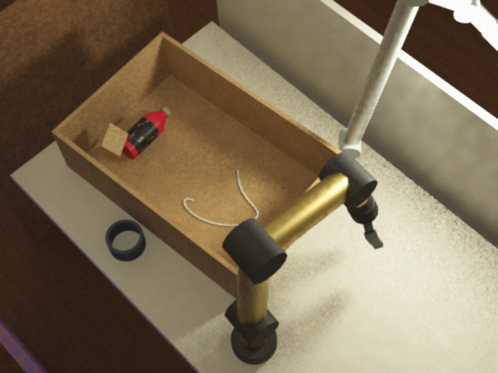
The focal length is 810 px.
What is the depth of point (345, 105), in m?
2.157
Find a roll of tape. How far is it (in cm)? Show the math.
Position in the image: (119, 229)
Opposite edges: (118, 221), (133, 259)
Size in the image = √((133 - 118)² + (259 - 221)²) = 41 px
True size ≈ 10.4 cm
Distance from the camera = focal length × true size / size in the image = 810 × 10.4 / 41 = 205.5 cm
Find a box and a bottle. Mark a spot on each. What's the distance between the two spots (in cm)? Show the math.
Box: at (111, 141), depth ≈ 202.8 cm
Bottle: at (145, 132), depth ≈ 210.2 cm
Offset across the image ≈ 8.0 cm
Depth offset = 210.2 - 202.8 = 7.4 cm
Straight-line distance = √(offset across the image² + depth offset²) = √(8.0² + 7.4²) = 10.9 cm
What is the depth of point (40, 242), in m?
2.867
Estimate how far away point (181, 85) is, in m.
2.245
